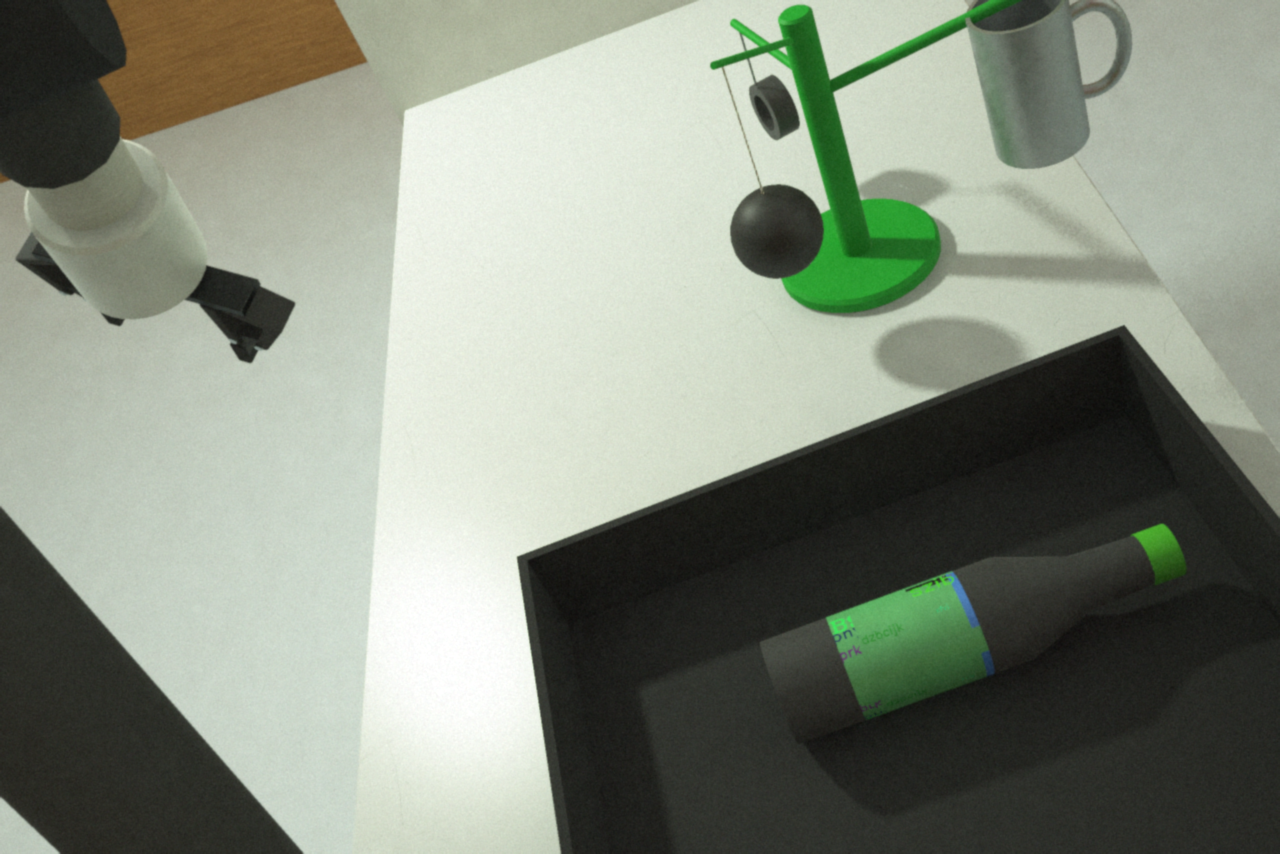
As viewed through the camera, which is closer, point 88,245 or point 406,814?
point 88,245

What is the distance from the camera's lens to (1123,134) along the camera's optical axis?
2.30 meters

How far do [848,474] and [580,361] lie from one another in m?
0.31

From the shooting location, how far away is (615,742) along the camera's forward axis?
0.75 m

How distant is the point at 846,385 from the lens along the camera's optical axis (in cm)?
89.6

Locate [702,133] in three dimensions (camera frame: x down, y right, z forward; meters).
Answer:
(-0.284, 0.060, 1.194)

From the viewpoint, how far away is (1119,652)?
681 mm

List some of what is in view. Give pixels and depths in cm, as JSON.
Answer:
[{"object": "ball", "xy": [777, 231], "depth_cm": 84.8}]

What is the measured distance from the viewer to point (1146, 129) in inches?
90.07

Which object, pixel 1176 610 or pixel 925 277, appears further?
pixel 925 277

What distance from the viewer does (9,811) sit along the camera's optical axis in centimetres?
205.1

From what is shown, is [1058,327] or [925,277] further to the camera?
[925,277]

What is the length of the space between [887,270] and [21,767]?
722mm

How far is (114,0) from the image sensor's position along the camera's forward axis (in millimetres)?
3525

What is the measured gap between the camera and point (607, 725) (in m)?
0.76

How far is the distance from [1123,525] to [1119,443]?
65 mm

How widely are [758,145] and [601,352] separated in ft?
0.92

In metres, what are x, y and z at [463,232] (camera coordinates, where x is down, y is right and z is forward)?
(-0.191, -0.174, 1.213)
